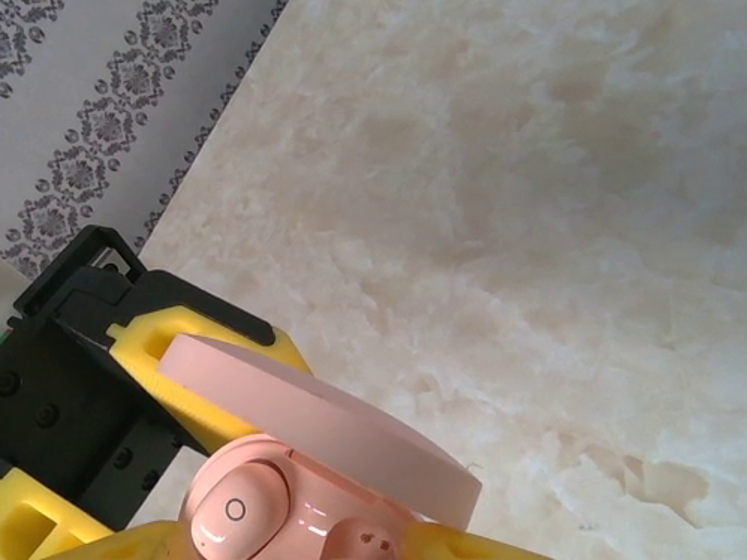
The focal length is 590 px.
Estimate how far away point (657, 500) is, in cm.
30.9
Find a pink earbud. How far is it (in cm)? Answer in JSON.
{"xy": [246, 508], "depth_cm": 10.6}
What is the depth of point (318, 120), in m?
0.55
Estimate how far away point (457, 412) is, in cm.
38.5
